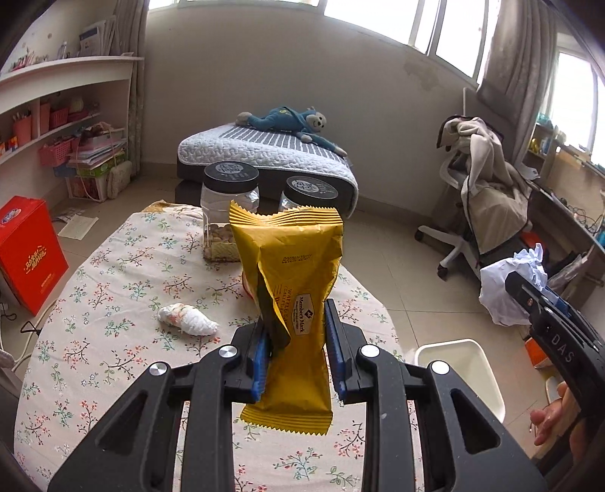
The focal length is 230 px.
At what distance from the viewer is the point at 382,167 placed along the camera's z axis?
4.036 ft

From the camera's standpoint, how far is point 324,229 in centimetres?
9.7

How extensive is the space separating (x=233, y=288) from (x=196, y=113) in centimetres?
110.2

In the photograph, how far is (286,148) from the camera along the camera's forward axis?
2.210ft

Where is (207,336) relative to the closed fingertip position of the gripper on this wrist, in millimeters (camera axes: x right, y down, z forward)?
(-130, 88, 170)

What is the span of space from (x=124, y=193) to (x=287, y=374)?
134.5cm

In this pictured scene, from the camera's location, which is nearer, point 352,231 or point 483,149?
point 483,149

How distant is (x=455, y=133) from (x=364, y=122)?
0.493 m

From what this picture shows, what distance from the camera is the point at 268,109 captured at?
1.027 m

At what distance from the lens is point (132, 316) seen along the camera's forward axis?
11.09 inches

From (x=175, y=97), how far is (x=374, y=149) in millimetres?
1140

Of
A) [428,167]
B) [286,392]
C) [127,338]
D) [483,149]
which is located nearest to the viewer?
[286,392]

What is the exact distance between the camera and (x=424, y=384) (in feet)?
0.207

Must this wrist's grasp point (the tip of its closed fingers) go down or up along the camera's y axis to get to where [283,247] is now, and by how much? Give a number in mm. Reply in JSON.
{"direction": "up", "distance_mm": 36}

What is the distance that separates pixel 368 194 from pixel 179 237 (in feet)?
3.810

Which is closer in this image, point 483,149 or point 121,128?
point 483,149

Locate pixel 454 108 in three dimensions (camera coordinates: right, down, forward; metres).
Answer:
(0.931, -0.843, 0.960)

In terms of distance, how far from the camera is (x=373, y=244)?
1.114 metres

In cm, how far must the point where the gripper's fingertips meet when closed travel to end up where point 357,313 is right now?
29.9

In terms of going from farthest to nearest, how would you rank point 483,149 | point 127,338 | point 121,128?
point 121,128 → point 483,149 → point 127,338

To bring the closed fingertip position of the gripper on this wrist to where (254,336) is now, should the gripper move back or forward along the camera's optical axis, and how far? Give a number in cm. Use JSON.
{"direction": "back", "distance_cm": 4.1}

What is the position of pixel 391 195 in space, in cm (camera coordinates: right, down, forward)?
(57.8, -34.0, 133.9)

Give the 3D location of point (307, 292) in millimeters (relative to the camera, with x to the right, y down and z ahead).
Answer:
(4, 18, 99)

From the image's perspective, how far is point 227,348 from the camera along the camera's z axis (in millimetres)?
79

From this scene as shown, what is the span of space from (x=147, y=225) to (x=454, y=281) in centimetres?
132.7

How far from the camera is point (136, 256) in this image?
0.371m

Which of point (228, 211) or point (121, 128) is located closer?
point (228, 211)
